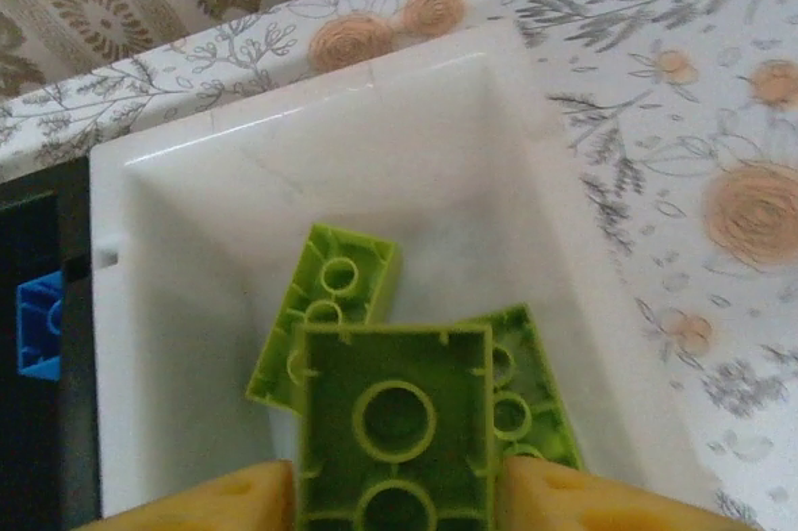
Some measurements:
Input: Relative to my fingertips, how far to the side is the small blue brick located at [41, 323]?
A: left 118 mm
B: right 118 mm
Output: A
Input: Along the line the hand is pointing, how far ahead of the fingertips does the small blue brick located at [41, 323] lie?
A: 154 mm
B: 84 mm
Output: B
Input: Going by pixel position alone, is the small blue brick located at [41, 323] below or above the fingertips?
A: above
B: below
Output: A
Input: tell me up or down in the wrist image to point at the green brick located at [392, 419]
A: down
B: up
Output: B
